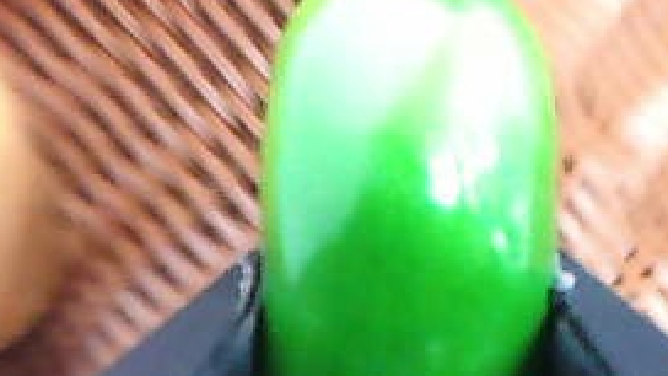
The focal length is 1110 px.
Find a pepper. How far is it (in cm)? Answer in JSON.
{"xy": [411, 116], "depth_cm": 9.9}
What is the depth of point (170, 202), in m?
0.21
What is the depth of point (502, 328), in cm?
10.3
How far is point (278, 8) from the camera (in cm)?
21.5
